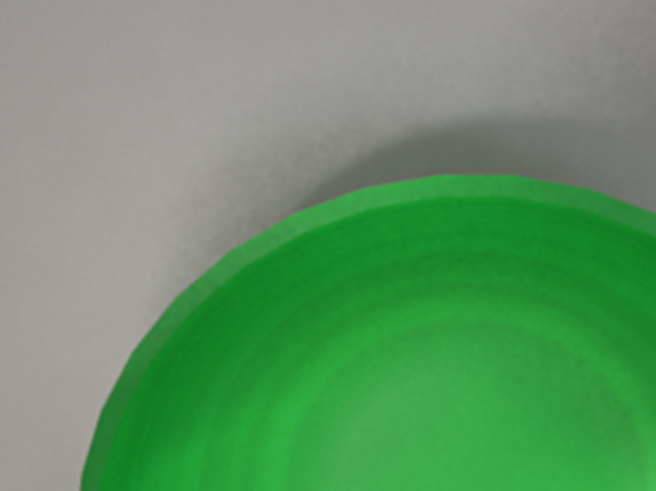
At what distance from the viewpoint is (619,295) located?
143 millimetres

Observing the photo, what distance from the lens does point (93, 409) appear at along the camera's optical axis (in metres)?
0.17

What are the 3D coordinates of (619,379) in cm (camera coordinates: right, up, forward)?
(5.1, -2.4, 15.3)

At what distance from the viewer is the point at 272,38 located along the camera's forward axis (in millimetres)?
156

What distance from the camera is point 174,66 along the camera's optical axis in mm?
159

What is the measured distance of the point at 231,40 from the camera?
0.16m

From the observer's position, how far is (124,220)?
0.16 meters

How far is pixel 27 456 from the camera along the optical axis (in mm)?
174

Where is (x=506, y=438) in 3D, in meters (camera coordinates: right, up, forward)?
(0.032, -0.035, 0.158)

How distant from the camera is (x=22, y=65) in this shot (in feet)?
0.53

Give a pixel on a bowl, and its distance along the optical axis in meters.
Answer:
(474, 474), 0.160 meters
